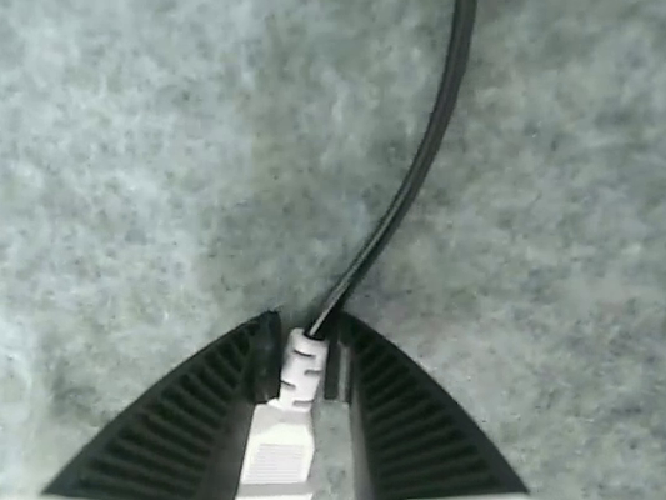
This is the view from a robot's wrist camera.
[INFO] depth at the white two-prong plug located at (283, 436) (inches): 5.0
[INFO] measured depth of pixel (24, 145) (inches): 4.5
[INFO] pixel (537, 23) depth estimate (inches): 4.0
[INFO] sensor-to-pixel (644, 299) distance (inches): 4.7
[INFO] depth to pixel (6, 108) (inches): 4.4
